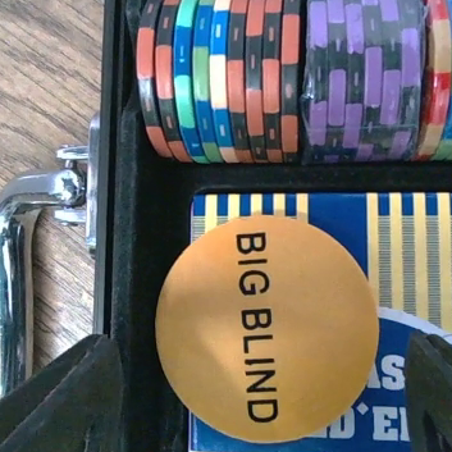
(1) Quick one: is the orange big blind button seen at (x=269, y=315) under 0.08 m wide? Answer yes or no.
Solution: Yes
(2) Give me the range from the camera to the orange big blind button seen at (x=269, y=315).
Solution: 0.106 m
